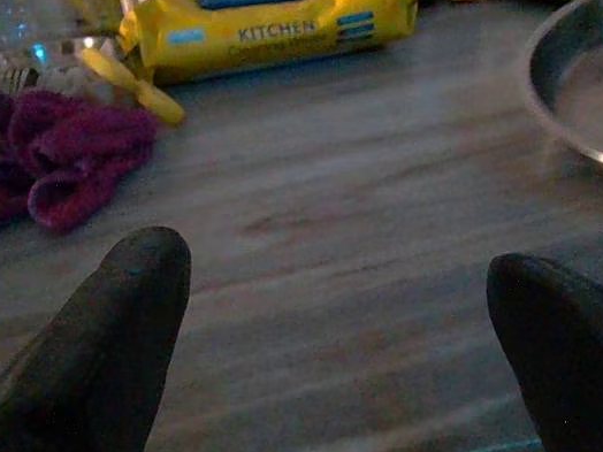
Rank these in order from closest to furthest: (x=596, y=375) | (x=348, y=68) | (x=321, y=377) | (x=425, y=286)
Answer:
(x=596, y=375) < (x=321, y=377) < (x=425, y=286) < (x=348, y=68)

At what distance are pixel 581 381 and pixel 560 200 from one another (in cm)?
14.9

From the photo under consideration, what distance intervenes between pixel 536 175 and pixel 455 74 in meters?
0.159

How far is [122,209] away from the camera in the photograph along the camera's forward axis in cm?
23.0

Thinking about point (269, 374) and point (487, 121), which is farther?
point (487, 121)

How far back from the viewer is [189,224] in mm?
212

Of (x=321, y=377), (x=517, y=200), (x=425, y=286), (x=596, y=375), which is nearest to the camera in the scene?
(x=596, y=375)

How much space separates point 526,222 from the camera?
7.34 inches

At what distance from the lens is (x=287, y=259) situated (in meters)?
0.184

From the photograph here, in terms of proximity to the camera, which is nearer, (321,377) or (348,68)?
(321,377)

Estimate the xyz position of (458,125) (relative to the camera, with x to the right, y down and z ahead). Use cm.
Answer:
(9.1, -5.8, 26.7)

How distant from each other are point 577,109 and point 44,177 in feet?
0.880

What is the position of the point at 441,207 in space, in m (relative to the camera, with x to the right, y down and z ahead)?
(0.061, -0.008, 0.201)

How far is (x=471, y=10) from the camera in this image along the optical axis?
507 millimetres

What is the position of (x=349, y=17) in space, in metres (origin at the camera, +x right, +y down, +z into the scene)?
(0.038, -0.167, 0.373)

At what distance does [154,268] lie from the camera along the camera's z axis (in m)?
0.081

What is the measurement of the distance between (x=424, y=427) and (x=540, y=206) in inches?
4.59

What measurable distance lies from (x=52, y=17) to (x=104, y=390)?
0.636 meters

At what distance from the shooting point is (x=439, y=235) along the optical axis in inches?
7.33

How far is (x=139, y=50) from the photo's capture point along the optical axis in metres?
0.350

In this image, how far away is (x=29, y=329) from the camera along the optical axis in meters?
0.167

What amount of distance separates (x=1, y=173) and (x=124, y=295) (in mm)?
200

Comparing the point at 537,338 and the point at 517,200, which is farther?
the point at 517,200
